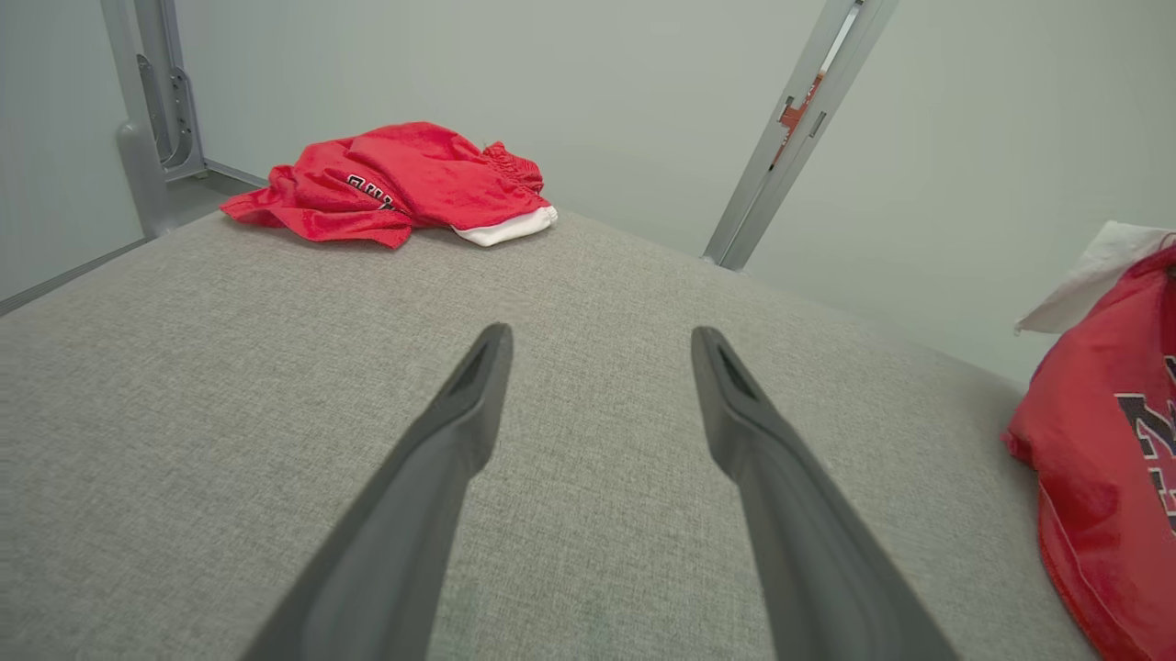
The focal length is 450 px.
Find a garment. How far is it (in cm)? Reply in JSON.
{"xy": [401, 177], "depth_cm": 31.1}
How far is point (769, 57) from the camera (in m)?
0.58
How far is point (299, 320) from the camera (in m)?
0.23
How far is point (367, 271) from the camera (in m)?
0.28
